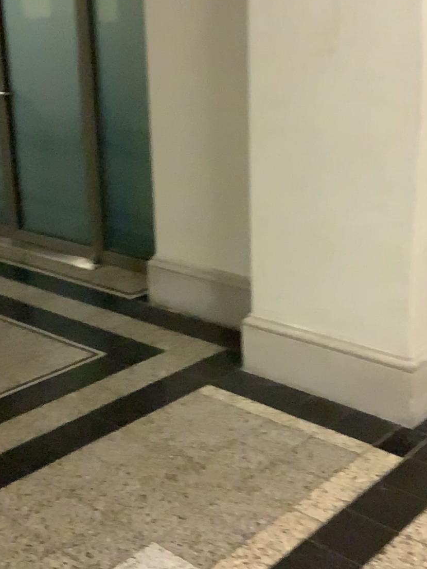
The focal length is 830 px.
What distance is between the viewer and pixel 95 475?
2822mm

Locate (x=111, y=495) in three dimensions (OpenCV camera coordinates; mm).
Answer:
(-328, 677, 2706)

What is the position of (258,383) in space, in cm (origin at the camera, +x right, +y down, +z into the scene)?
(19, 41, 349)

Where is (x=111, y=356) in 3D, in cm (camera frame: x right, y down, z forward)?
(-46, 33, 379)

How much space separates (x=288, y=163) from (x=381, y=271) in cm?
56

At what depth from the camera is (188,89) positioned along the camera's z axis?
3959 millimetres

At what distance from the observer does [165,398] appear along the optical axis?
337 cm

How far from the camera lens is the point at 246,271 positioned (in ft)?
13.2

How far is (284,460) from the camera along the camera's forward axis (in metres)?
2.88

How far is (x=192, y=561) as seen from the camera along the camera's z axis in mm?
2375

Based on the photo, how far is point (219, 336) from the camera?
3.99m

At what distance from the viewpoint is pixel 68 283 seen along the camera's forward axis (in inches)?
188

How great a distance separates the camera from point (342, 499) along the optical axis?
2650 mm
